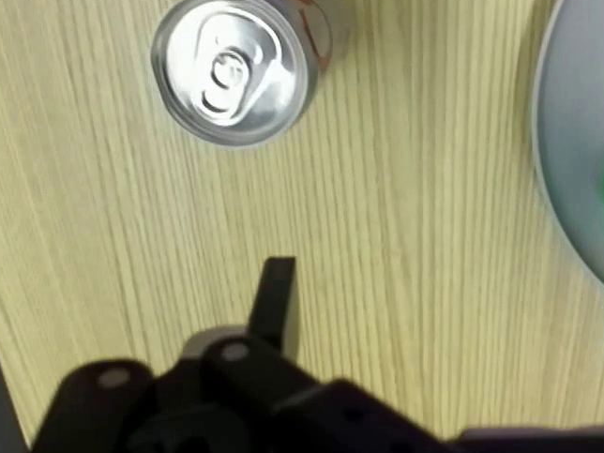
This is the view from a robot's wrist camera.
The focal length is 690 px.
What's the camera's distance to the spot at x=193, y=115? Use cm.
23
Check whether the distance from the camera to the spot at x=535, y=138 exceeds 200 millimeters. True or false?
True.
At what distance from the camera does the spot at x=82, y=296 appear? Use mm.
410
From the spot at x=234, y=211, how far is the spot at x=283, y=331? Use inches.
10
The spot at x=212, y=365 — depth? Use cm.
11
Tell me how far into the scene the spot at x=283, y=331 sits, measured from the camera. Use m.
0.13
